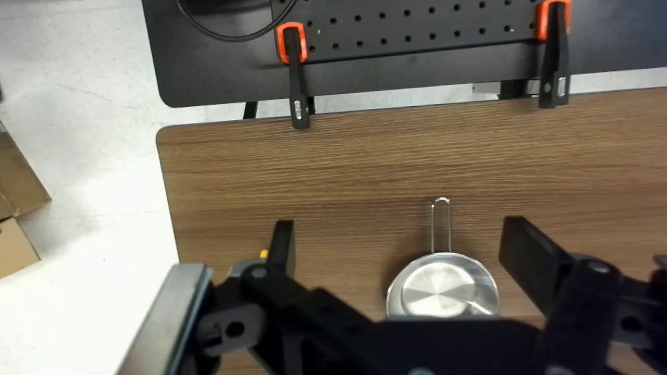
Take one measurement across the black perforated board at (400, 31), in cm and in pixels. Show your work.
Real span ≈ 23.4 cm
Endpoints: (305, 31), (534, 31)
Span in the image = 534 - 305 = 229 px
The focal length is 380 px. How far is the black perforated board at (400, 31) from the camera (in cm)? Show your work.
Depth = focal length × real span / span in the image = 380 × 23.4 / 229 = 38.8 cm
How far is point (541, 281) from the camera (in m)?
0.14
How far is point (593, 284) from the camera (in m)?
0.11
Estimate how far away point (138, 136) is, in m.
1.16
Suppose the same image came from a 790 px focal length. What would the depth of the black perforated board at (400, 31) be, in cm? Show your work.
Depth = focal length × real span / span in the image = 790 × 23.4 / 229 = 80.7 cm
